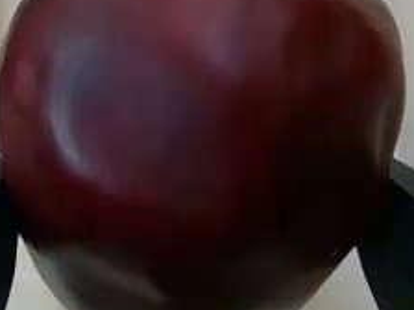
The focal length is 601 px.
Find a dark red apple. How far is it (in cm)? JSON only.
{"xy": [200, 132], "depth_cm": 7.5}
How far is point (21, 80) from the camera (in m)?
0.09
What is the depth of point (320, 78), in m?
0.08
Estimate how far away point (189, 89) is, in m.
0.07
